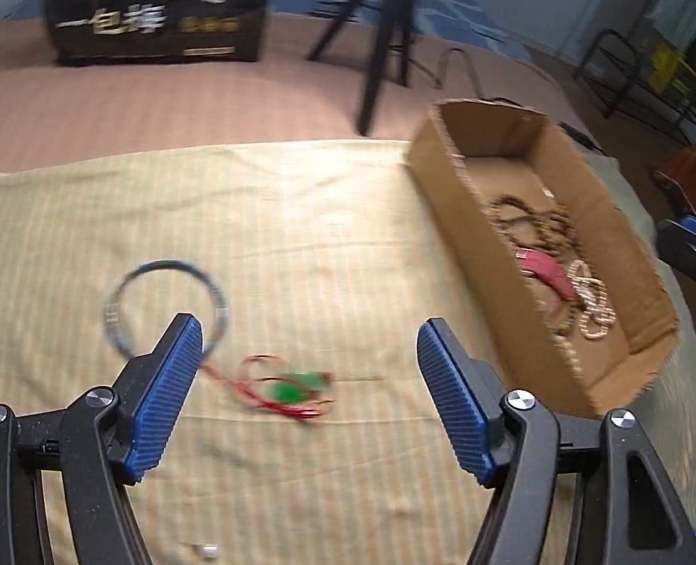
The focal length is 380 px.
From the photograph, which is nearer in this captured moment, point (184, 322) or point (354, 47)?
point (184, 322)

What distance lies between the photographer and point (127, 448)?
0.209ft

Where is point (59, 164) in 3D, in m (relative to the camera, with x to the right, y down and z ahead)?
(-0.219, -0.083, 0.222)

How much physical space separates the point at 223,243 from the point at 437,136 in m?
0.167

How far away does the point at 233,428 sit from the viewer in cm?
18.9

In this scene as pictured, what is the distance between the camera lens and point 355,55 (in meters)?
0.403

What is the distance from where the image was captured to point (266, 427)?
0.638ft

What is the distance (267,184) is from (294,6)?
0.395m

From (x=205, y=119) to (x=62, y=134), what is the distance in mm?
128

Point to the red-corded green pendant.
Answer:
(296, 387)

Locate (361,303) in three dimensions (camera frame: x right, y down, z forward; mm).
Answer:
(8, 13, 245)

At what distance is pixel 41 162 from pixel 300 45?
316 millimetres

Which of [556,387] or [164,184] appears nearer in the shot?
[556,387]

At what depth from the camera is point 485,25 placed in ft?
2.145

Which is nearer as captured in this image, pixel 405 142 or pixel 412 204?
pixel 412 204

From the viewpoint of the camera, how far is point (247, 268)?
234 mm

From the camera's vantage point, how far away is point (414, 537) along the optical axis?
0.605 ft

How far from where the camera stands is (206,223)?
0.784ft
